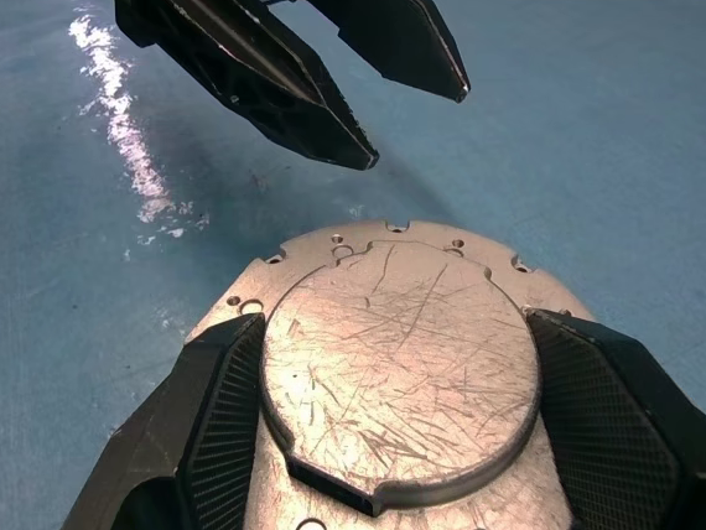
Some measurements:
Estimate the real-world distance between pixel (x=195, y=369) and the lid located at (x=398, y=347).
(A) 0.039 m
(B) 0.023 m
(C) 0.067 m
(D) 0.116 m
(A) 0.039 m
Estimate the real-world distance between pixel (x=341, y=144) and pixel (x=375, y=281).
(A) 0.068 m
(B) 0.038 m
(B) 0.038 m
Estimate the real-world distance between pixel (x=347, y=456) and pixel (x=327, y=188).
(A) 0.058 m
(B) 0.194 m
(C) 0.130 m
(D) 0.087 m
(C) 0.130 m
